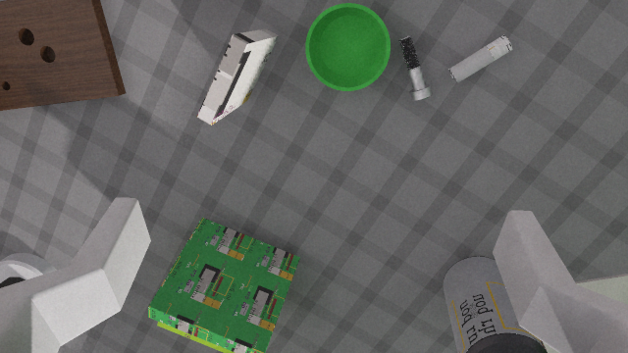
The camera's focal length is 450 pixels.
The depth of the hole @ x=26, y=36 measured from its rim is 12 mm.
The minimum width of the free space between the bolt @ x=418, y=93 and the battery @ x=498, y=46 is 18 mm.
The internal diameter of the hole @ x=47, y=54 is 15 mm.
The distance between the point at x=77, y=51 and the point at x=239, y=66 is 198 mm.
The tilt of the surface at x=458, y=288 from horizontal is 90 deg.
